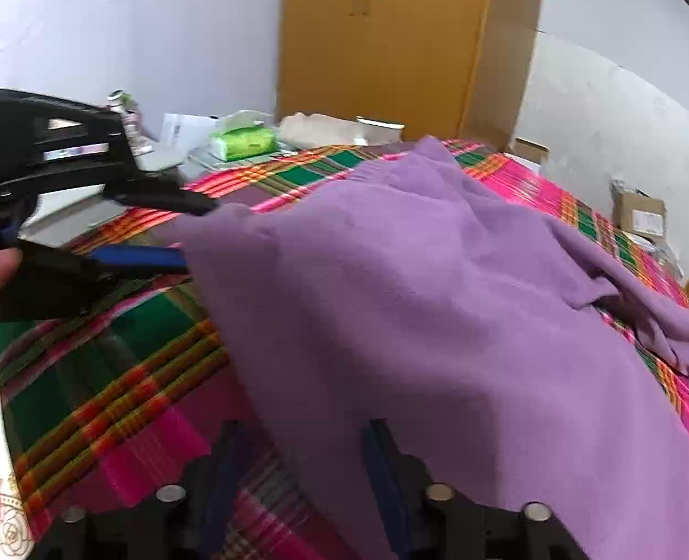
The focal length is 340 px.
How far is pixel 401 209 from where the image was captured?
8.37 inches

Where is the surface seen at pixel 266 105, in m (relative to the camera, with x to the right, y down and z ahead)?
(-0.309, -0.767, 1.298)

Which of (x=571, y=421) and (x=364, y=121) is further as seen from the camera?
(x=364, y=121)

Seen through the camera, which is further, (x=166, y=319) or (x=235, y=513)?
(x=166, y=319)

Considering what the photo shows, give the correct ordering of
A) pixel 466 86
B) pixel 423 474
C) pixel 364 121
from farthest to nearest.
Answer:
pixel 466 86, pixel 364 121, pixel 423 474

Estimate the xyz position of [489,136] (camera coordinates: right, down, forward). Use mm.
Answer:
(513, -521, 1042)

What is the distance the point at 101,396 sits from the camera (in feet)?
0.380

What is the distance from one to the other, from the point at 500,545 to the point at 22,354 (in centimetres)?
23.0

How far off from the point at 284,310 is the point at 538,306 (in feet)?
0.512

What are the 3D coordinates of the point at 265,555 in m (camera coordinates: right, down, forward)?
(-0.024, 0.090, 0.081)

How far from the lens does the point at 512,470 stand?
10.8 cm

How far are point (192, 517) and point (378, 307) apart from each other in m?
0.109

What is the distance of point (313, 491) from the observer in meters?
0.103

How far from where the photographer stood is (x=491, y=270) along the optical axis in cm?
20.6

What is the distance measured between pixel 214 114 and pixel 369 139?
2.765ft

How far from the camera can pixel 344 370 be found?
128 mm

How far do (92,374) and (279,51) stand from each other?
1.438 m

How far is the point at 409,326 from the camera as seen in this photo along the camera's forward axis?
14.3 centimetres

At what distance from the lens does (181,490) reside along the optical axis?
0.063 m

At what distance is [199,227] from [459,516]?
0.527 ft

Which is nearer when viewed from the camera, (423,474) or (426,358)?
(423,474)

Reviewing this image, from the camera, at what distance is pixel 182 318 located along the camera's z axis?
0.524 ft

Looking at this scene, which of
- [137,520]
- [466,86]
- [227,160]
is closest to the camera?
[137,520]
